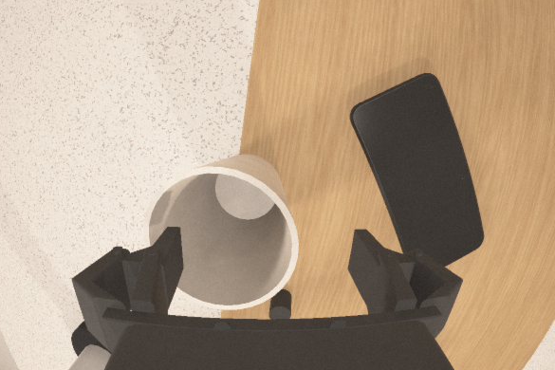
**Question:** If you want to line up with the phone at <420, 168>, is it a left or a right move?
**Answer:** Right

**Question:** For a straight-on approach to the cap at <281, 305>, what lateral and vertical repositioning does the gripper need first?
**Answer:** Right by 0.016 m, then down by 0.086 m

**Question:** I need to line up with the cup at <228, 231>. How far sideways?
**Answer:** Left by 0.025 m

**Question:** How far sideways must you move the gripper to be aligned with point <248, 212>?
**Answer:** Left by 0.011 m

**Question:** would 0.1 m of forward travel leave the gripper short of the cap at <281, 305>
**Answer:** No

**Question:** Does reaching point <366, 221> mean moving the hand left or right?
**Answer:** Right

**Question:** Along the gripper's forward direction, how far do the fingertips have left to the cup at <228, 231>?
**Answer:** Approximately 0.066 m

